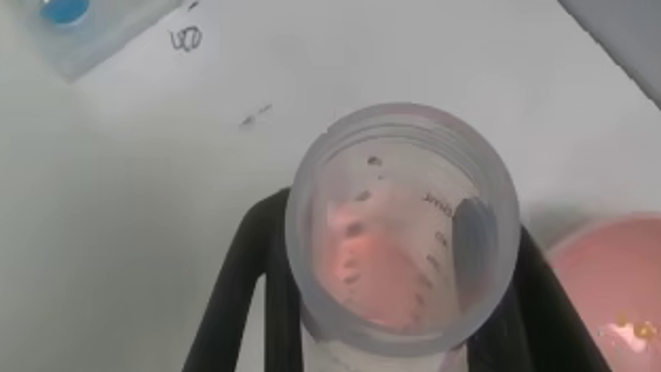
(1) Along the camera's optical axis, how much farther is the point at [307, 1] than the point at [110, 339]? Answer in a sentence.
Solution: It's 6.7 centimetres farther away.
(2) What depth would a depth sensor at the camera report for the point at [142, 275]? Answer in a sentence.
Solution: The depth is 36.8 centimetres.
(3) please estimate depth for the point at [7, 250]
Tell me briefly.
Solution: Roughly 36.7 centimetres from the viewpoint.
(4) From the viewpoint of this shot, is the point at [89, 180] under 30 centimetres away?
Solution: no
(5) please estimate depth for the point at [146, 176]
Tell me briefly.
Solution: Maybe 38.5 centimetres.
